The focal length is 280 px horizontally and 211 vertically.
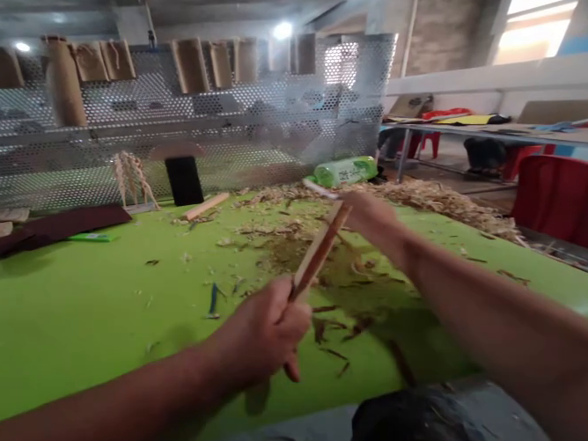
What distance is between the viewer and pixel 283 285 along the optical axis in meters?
0.30

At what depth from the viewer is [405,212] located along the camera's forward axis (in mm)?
697

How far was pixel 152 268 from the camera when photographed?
45.5cm

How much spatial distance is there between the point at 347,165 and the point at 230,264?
1.671 feet

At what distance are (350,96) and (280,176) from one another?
36.1 centimetres

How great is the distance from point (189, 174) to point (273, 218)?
27.2 centimetres

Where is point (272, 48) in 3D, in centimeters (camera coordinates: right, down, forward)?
(-41.8, -530.7, 596.8)

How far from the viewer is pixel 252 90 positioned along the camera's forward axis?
6.00m

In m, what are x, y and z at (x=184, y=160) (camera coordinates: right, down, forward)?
(-0.279, -0.204, 0.667)

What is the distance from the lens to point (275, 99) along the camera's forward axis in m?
5.05

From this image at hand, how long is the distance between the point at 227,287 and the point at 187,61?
62.1cm

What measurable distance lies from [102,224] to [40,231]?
0.422 feet

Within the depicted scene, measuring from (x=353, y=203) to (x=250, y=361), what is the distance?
1.103 feet

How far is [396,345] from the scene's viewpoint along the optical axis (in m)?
0.36

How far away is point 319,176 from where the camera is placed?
853 millimetres

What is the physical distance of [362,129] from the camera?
85.2 cm

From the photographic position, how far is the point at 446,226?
629 mm

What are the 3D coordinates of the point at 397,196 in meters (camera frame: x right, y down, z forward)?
(0.244, -0.084, 0.767)
